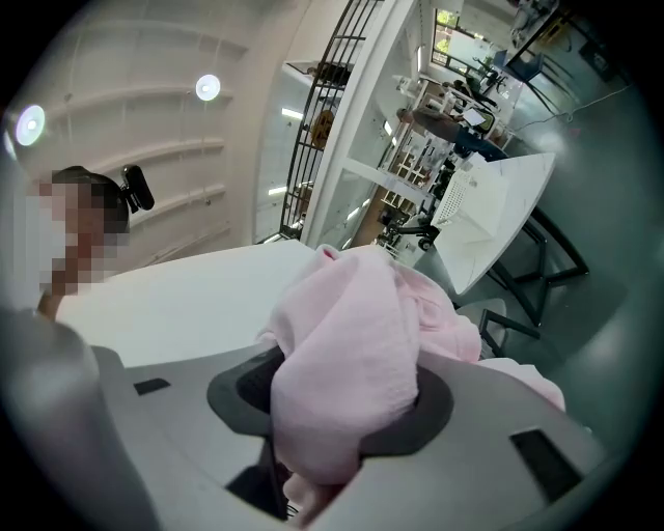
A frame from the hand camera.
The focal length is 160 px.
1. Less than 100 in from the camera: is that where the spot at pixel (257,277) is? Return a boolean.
True
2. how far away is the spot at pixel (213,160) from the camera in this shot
3740 mm.
